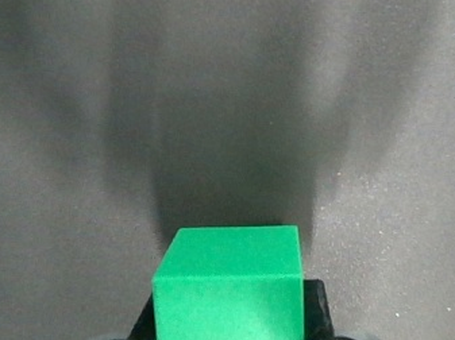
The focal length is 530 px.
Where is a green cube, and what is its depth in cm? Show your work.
Position in the image: (226, 284)
Opposite edges: (155, 321), (302, 316)
Size in the image = sqrt((302 - 155)^2 + (321 - 316)^2) = 147 px
Actual size ≈ 3.5 cm
Distance = focal length * actual size / size in the image = 530 * 3.5 / 147 = 12.6 cm
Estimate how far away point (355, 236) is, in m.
0.18
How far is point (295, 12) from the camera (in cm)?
14.9
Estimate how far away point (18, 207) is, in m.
0.17
